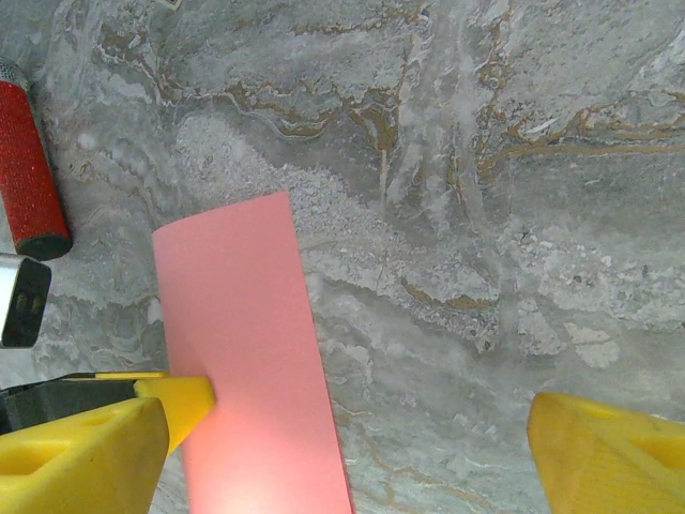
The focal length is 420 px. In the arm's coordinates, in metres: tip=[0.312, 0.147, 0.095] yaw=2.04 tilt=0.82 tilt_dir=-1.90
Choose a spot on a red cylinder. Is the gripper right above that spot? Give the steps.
Red cylinder: pixel (41, 236)
Spot straight below the gripper: (475, 367)
Gap right in the image ≈ -0.339 m
Gap up in the image ≈ 0.085 m
Image right, in the arm's axes = (cos(yaw), sin(yaw)) = (cos(2.04), sin(2.04)) = (-0.452, 0.892)
Image up, in the arm's axes = (-sin(yaw), cos(yaw)) = (-0.892, -0.452)
Move = gap right * image right + gap up * image up = -0.339 * (-0.452, 0.892) + 0.085 * (-0.892, -0.452) = (0.077, -0.341) m
New position = tip + move = (0.312, 0.147) + (0.077, -0.341) = (0.389, -0.194) m
Distance to move = sqrt(0.077^2 + (-0.341)^2) = 0.350 m
Lined up (within 0.02 m)? 0.350 >= 0.02, so no
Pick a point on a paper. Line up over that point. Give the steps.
Paper: pixel (262, 455)
Spot straight below the gripper: (475, 367)
Gap right in the image ≈ -0.113 m
Gap up in the image ≈ -0.053 m
Image right, in the arm's axes = (cos(yaw), sin(yaw)) = (cos(2.04), sin(2.04)) = (-0.452, 0.892)
Image up, in the arm's axes = (-sin(yaw), cos(yaw)) = (-0.892, -0.452)
Move = gap right * image right + gap up * image up = -0.113 * (-0.452, 0.892) + (-0.053) * (-0.892, -0.452) = (0.098, -0.077) m
New position = tip + move = (0.312, 0.147) + (0.098, -0.077) = (0.410, 0.070) m
Distance to move = sqrt(0.098^2 + (-0.077)^2) = 0.125 m
Lined up before moving (within 0.02 m)? 0.125 >= 0.02, so no
